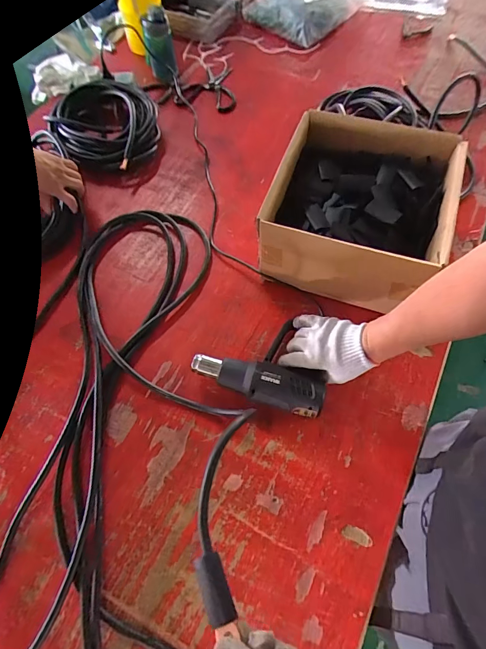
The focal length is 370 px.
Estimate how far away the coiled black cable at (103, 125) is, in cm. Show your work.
Edges: (45, 120), (158, 120)
Physical span ≈ 28.3 cm
Span in the image = 158 - 45 = 113 px
Depth = focal length * physical span / span in the image = 370 * 28.3 / 113 = 92.7 cm
